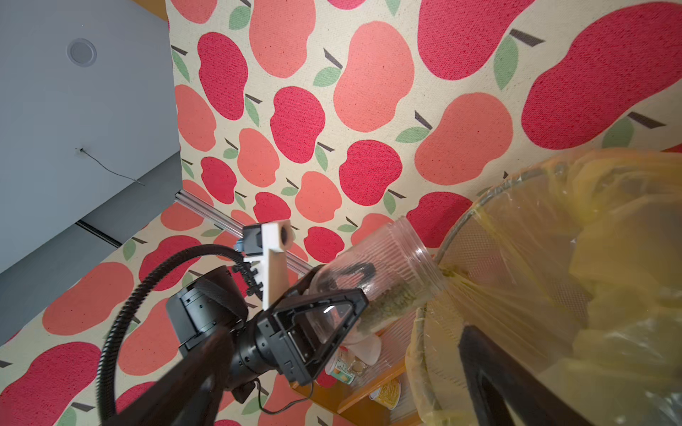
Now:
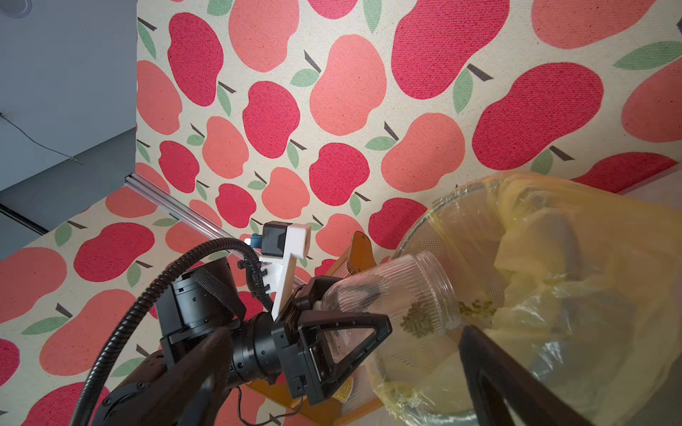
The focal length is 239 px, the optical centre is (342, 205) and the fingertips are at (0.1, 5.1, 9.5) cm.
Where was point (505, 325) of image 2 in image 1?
[595, 355]
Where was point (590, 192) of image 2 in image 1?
out of view
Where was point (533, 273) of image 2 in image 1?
[636, 287]
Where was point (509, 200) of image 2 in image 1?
[585, 187]
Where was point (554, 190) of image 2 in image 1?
[658, 169]
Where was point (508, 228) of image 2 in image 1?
[586, 223]
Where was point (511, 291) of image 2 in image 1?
[599, 308]
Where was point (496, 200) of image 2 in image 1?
[564, 187]
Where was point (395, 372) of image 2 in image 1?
[448, 398]
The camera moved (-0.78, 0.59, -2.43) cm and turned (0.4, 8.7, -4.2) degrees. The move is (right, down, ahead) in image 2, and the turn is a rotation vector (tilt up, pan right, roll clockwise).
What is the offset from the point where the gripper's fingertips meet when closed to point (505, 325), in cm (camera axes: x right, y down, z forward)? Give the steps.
Same point in image 1: (595, 355)
Lens distortion: small
Without the rotation = (595, 355) rotated by (-0.4, -8.7, 4.2) degrees = (519, 353)
Parallax in y = 353 - 325 = 28 px
Pixels from centre = 353 - 205 = 148 px
Depth = (focal length · move down - pixels from centre · move ahead) / parallax = (239 · 0.59 - 148 · (-2.43)) / 28 = (141.01 - (-359.64)) / 28 = 500.65 / 28 = 17.9 cm
Right of the camera ≈ 12.3 cm
Down from the camera ≈ 8.4 cm
Offset = (right, down, depth) - fingertips = (12.3, 8.4, 17.9) - (0.1, 5.1, 9.5) = (12.2, 3.3, 8.4) cm
Between the fingers? no
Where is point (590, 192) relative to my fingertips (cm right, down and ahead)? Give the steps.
Same point in image 1: out of view, so can't triangulate
Depth by eye ≈ 17.9 cm
Right of the camera = (x - centre x) · depth / focal length = (590 - 342) · 17.9 / 239 = 18.6 cm
Down from the camera = (y - centre y) · depth / focal length = (192 - 205) · 17.9 / 239 = -1.0 cm
Offset = (right, down, depth) - fingertips = (18.6, -1.0, 17.9) - (0.1, 5.1, 9.5) = (18.5, -6.1, 8.4) cm
Between the fingers? no
